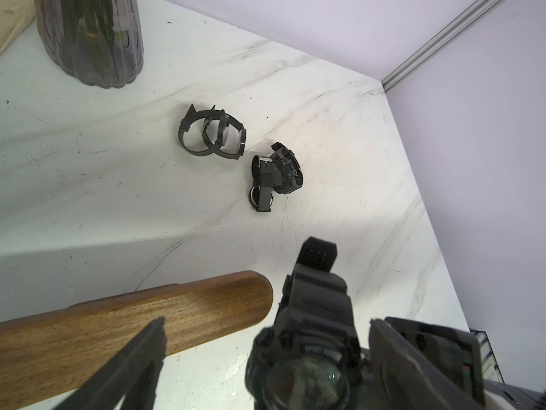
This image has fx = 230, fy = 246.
the long brown wooden stand seen at (125, 318) camera range - 0.174 metres
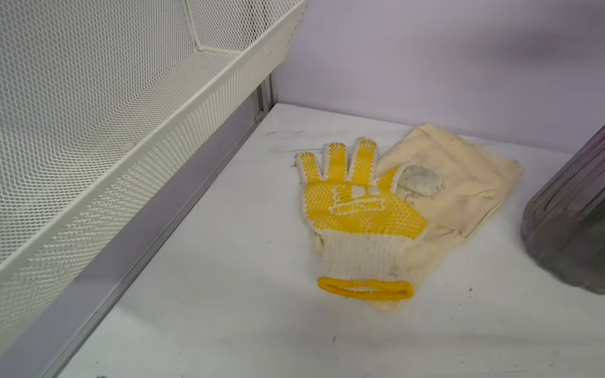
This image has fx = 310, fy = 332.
the cream cloth seen at (460, 177) camera range - 0.374 metres
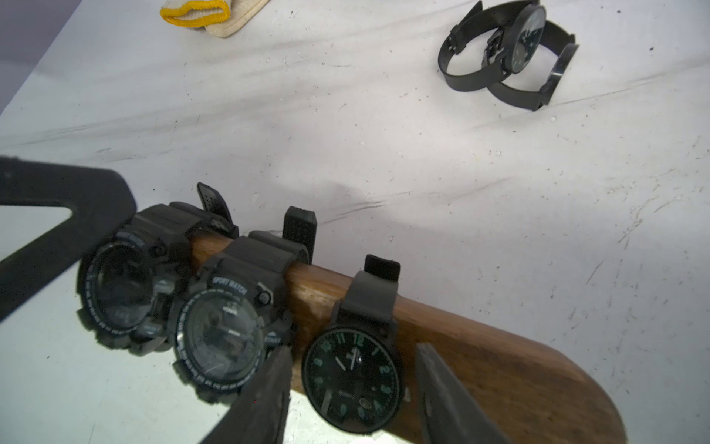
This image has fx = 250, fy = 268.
the point at (582, 215) camera range - 0.186 metres
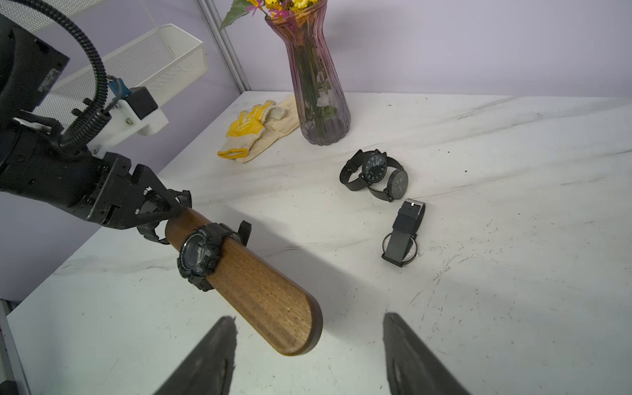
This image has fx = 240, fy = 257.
the black watch seen at (196, 255) camera range - 0.257 metres
